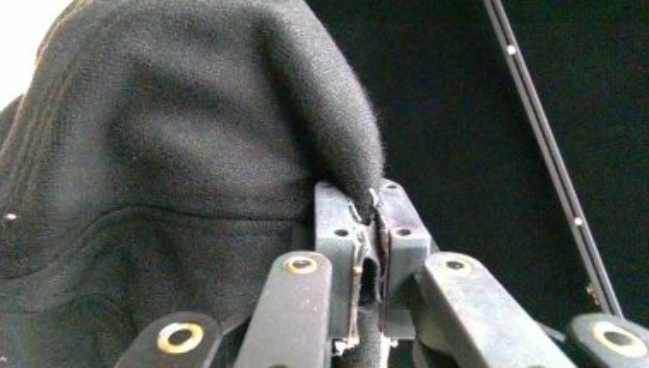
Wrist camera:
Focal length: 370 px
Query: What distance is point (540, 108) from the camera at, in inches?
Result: 42.3 inches
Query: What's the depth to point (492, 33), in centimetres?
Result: 115.3 centimetres
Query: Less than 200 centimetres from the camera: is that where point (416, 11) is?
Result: yes
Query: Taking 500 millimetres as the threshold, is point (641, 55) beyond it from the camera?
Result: yes
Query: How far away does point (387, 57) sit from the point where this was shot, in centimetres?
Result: 135.3 centimetres
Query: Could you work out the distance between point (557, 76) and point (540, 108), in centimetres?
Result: 9.8 centimetres
